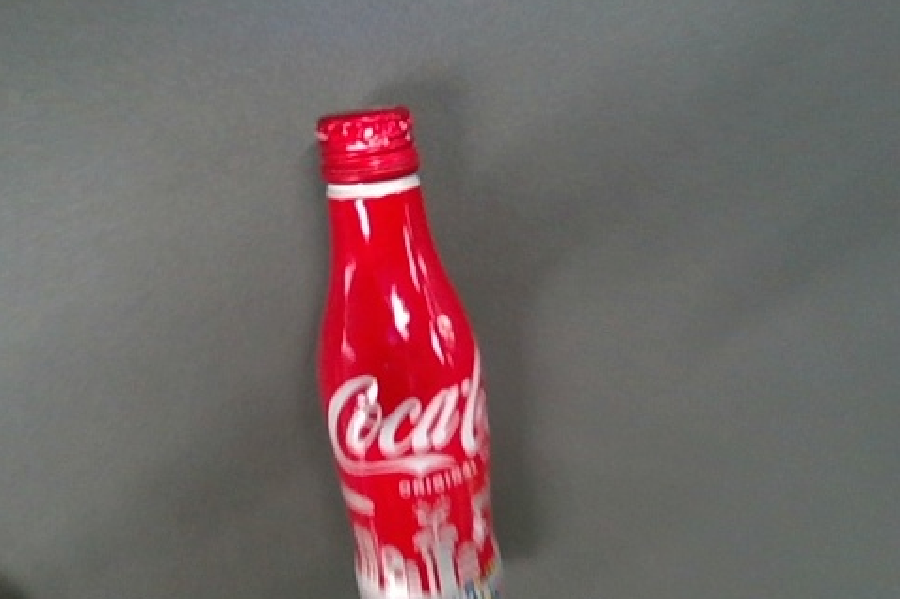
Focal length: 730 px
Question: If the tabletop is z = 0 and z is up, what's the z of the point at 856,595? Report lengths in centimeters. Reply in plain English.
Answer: Its height is 0.0 cm.

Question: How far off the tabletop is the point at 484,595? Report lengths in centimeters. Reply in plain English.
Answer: Its height is 5.1 cm.

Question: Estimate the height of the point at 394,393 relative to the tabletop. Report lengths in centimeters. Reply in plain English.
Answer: Its height is 5.7 cm.

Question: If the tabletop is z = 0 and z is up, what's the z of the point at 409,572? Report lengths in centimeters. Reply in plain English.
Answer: Its height is 5.7 cm.

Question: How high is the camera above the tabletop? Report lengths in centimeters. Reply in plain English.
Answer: It's 24.2 cm up.

